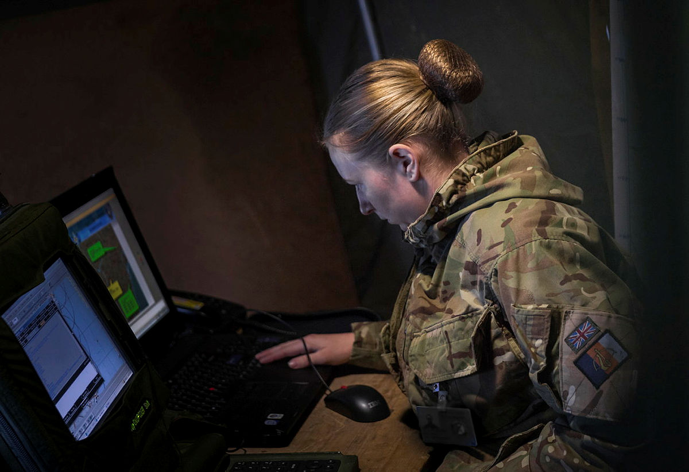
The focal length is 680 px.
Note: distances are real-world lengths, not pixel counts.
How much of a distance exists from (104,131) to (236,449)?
1.06 metres

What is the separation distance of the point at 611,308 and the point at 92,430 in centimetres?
72

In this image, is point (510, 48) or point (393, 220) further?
point (510, 48)

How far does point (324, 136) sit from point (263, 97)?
0.74 m

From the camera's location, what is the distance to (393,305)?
2088 mm

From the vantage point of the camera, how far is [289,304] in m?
2.20

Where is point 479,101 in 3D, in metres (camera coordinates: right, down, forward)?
(0.31, -0.31, 1.59)

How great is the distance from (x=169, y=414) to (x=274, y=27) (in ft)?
3.78

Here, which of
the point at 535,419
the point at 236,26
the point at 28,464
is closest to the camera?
the point at 28,464

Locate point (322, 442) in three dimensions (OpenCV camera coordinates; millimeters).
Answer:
(-37, 356, 1182)

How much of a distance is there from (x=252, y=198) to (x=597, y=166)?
3.32ft

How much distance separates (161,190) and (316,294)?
1.88 feet

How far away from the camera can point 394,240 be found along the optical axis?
77.6 inches

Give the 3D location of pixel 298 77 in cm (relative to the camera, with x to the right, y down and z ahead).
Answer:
(-13, -44, 192)

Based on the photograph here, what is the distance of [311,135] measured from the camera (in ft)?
6.45

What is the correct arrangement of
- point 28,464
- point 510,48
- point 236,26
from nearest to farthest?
point 28,464 < point 510,48 < point 236,26

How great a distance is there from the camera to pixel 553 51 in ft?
4.75

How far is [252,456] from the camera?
1101 mm

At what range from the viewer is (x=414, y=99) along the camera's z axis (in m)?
1.16

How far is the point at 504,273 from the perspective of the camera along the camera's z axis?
3.33ft

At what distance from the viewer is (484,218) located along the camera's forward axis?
1100 millimetres

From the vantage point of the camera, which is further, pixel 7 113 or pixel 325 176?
pixel 325 176

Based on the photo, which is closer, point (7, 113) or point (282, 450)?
point (282, 450)
